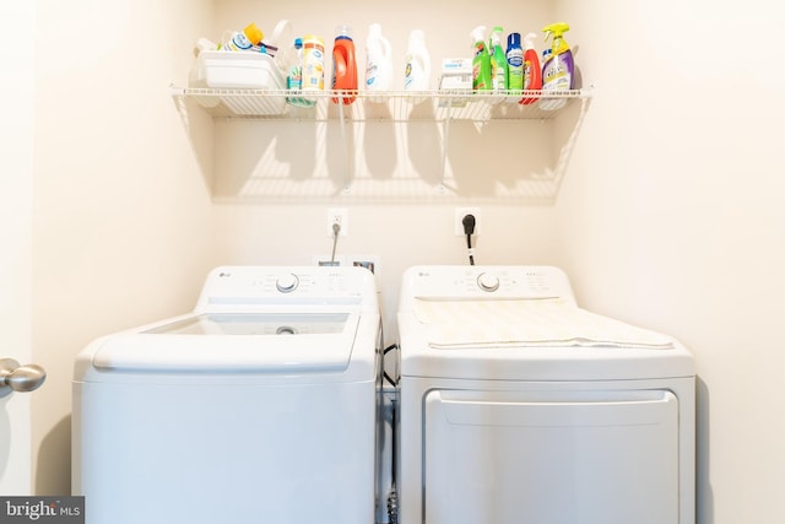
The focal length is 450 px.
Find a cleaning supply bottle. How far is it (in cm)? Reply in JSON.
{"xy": [344, 65], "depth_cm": 145.5}
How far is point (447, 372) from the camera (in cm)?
92.3
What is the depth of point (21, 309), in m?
0.810
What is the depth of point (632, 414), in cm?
91.5
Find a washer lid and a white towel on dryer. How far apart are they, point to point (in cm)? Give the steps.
Washer lid: at (234, 342), depth: about 92.3 cm
White towel on dryer: at (528, 325), depth: about 111.6 cm
Offset in the image plane: about 66.7 cm
Depth offset = 111.6 - 92.3 = 19.3 cm
Distance = sqrt(offset in the image plane^2 + depth offset^2) = sqrt(66.7^2 + 19.3^2) = 69.4 cm
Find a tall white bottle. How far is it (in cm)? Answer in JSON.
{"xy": [378, 60], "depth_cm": 146.1}
